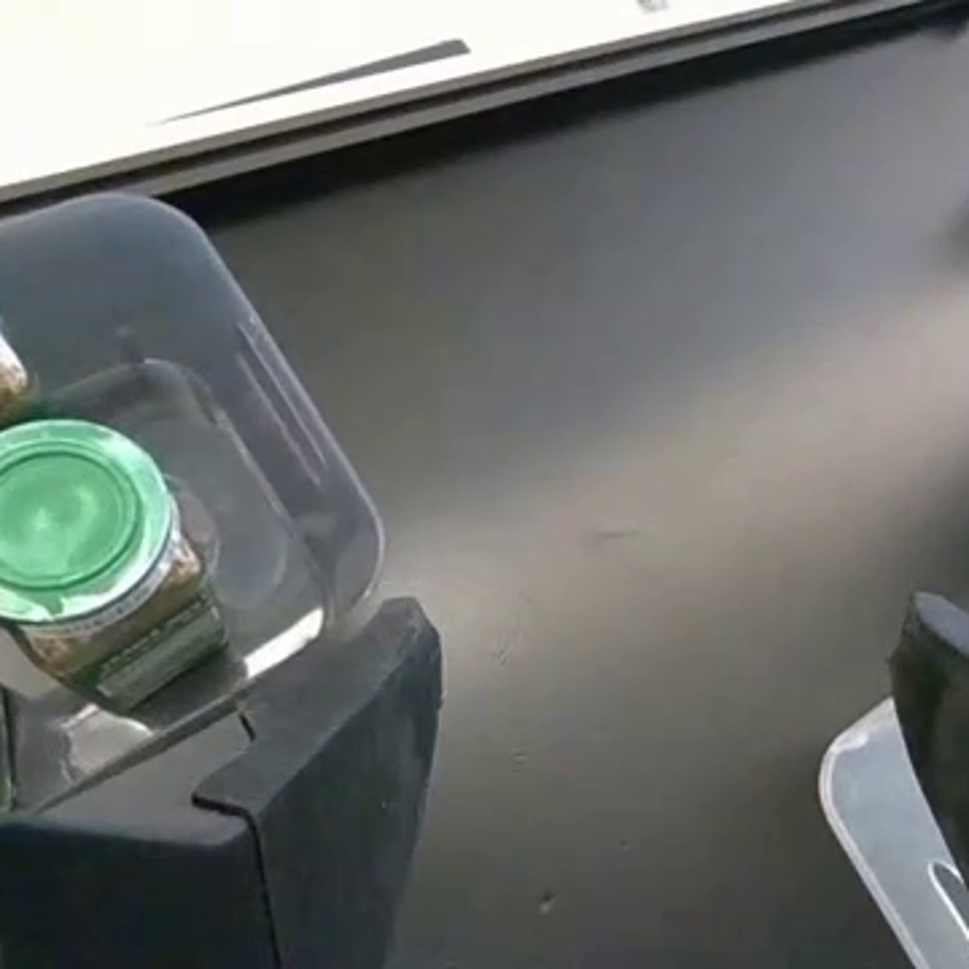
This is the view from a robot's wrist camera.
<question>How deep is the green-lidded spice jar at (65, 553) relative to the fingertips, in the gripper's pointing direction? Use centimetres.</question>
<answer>Around 6 cm.</answer>
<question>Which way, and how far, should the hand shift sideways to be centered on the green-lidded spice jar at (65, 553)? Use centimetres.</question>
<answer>12 cm left.</answer>
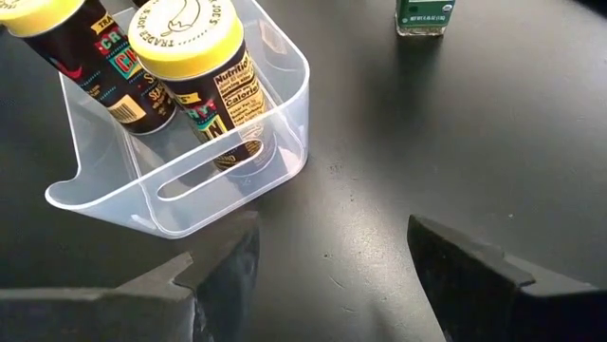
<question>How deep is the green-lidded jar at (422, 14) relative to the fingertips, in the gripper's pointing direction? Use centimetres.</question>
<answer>Around 19 cm.</answer>
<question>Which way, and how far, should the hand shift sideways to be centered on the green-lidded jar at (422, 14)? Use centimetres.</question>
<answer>9 cm right.</answer>
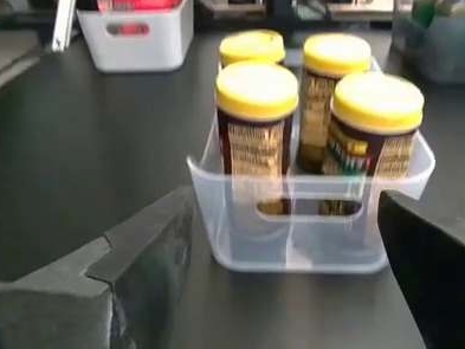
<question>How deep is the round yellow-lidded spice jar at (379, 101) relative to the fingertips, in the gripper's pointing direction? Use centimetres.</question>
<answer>Around 12 cm.</answer>
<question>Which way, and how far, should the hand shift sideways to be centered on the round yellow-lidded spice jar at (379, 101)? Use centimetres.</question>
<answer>6 cm right.</answer>
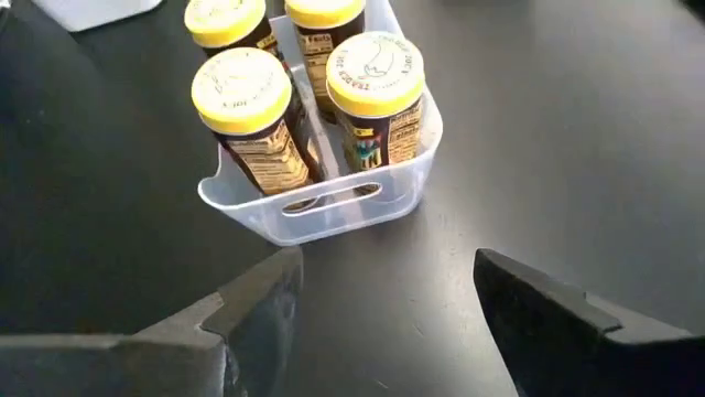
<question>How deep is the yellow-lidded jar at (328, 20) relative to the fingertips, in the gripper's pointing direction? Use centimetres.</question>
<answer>Around 14 cm.</answer>
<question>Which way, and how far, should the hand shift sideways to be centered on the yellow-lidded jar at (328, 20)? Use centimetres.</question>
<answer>3 cm left.</answer>
